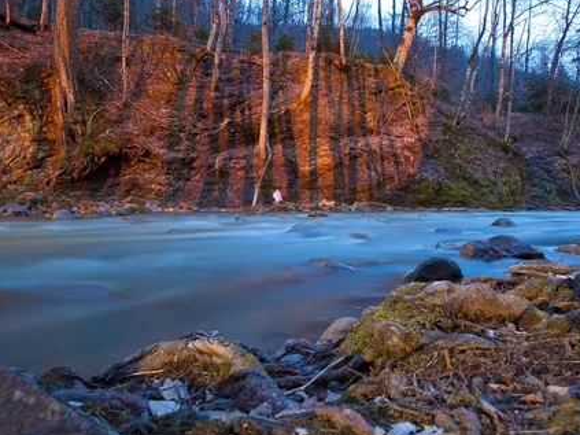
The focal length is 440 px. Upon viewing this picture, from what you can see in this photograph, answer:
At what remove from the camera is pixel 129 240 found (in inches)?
294

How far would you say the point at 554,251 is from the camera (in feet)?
19.9

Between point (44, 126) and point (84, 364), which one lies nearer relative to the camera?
point (84, 364)

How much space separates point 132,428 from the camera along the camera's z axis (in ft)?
4.45

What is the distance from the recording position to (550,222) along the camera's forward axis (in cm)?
1063

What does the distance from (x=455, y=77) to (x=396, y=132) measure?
19.5 m

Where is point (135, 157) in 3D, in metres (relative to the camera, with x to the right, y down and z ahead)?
(-4.74, -1.87, 13.96)

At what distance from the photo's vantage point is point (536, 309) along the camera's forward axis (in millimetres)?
2188

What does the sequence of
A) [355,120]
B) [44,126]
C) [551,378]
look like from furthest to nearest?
[355,120] → [44,126] → [551,378]

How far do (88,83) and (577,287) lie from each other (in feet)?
51.7

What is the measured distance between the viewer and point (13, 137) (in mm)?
12987

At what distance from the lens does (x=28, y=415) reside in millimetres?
1201

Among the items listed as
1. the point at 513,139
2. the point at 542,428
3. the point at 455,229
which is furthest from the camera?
the point at 513,139

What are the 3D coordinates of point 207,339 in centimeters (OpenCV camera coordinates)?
(-40, 60, 221)

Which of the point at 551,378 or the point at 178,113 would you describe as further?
the point at 178,113

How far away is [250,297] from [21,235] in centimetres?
535

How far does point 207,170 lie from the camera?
14481 mm

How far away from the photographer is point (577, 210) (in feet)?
51.3

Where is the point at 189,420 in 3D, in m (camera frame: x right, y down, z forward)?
(-0.30, 0.62, 1.39)

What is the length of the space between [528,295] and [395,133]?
14.4m

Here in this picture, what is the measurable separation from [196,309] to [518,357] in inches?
112

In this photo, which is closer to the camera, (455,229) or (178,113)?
(455,229)

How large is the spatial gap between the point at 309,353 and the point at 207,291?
7.40 feet
